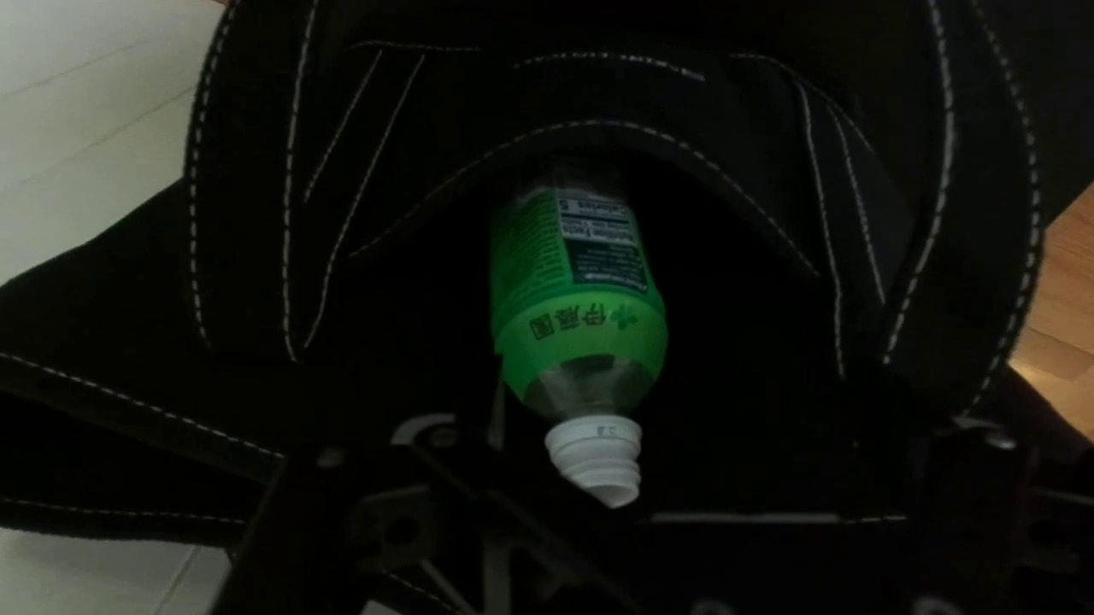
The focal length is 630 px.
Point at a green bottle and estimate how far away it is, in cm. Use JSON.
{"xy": [575, 297], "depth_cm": 20.5}
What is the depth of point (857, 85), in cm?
37.9
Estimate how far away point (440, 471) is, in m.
0.107
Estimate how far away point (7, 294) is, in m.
0.206
